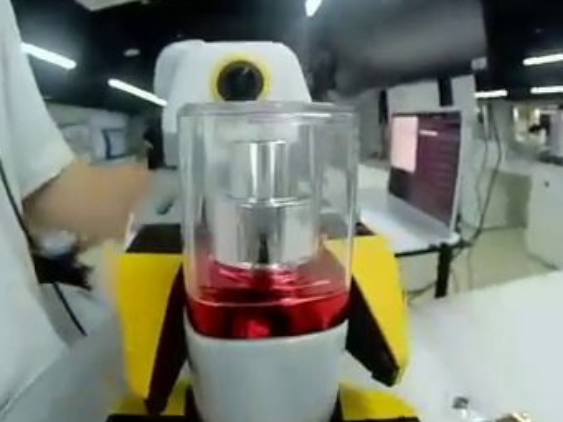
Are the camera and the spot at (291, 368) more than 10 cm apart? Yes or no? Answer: no
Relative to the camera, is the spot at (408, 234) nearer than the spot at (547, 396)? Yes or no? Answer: no
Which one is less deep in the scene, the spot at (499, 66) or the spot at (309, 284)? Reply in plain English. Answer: Between the spot at (499, 66) and the spot at (309, 284), the lens is nearest to the spot at (309, 284).
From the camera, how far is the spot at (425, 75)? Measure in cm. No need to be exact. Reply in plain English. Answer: The camera depth at the spot at (425, 75) is 58 cm.
